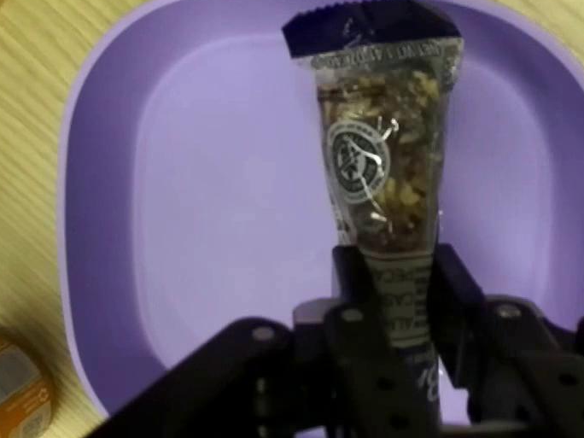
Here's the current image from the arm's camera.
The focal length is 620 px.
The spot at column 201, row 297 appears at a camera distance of 9.9 in.
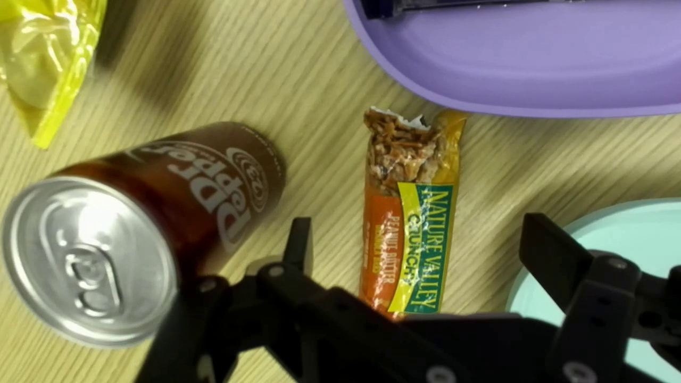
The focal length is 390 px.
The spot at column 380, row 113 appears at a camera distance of 6.7 in.
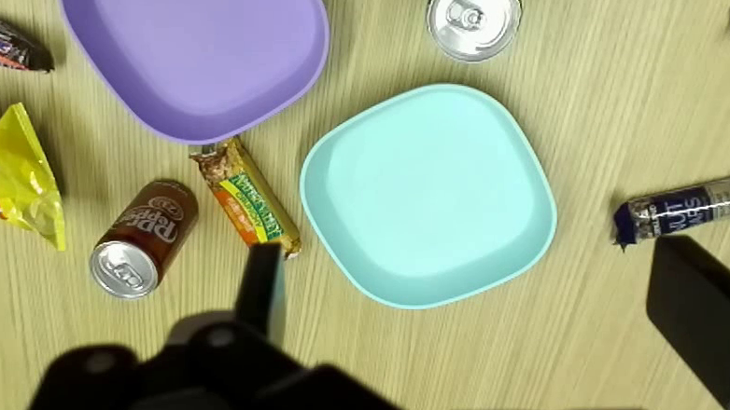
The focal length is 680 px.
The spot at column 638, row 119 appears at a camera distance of 20.9 in.
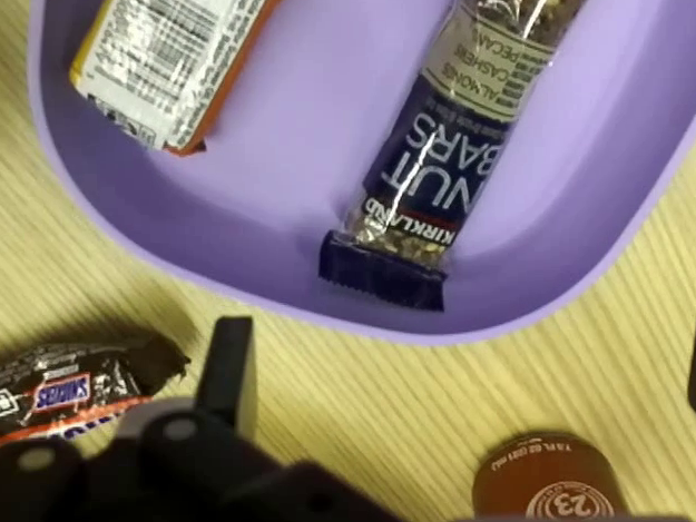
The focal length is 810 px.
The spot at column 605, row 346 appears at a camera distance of 11.9 in.
